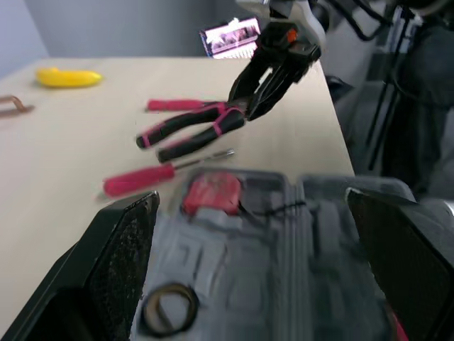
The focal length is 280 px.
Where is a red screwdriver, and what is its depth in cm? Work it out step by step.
Position in the image: (138, 180)
Endpoints: (103, 189), (233, 154)
Size in pixels = √((233 − 103)² + (189 − 154)²) = 135 px
Real size ≈ 17.3 cm
Distance = focal length × real size / size in pixels = 280 × 17.3 / 135 = 35.9 cm
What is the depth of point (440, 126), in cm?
82.5
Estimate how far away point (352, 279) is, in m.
0.224
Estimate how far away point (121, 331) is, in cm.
6.7
